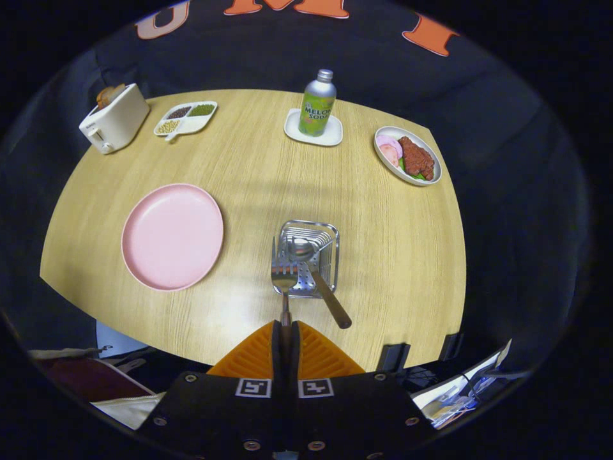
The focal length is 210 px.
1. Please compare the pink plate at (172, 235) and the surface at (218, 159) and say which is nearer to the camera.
The pink plate at (172, 235)
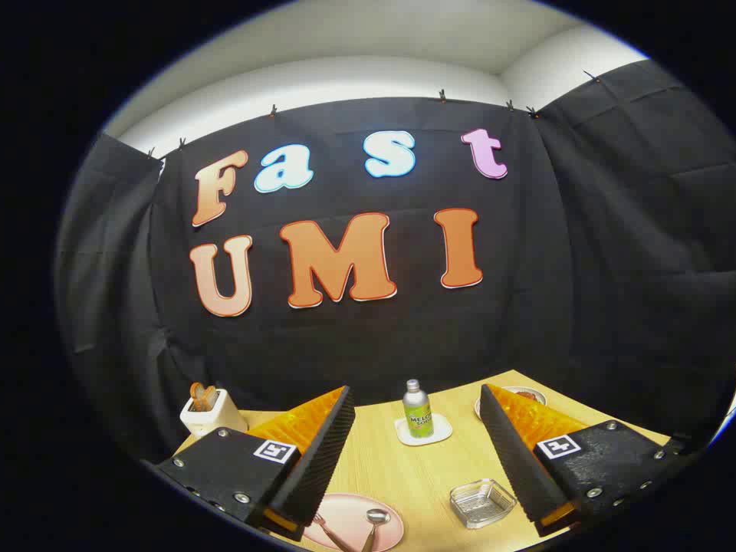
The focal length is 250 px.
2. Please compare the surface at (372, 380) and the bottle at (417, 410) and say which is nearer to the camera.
The bottle at (417, 410)
